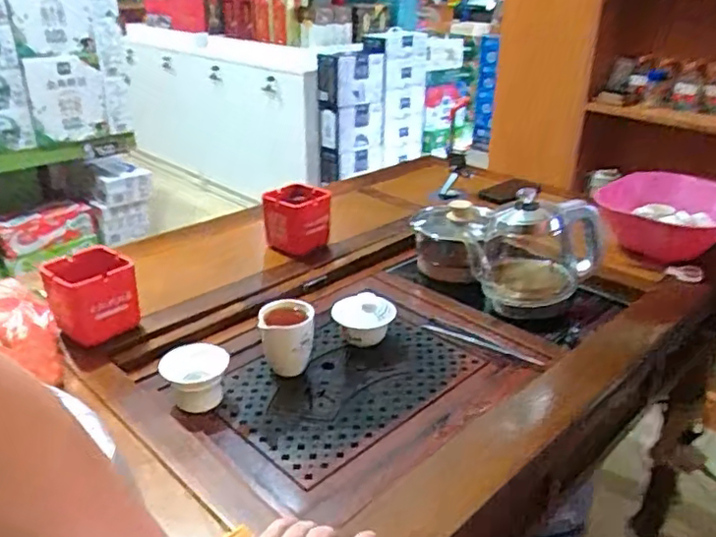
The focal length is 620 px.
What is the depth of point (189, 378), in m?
0.742
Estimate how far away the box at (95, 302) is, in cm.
83.5
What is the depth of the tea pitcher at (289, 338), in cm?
81.7
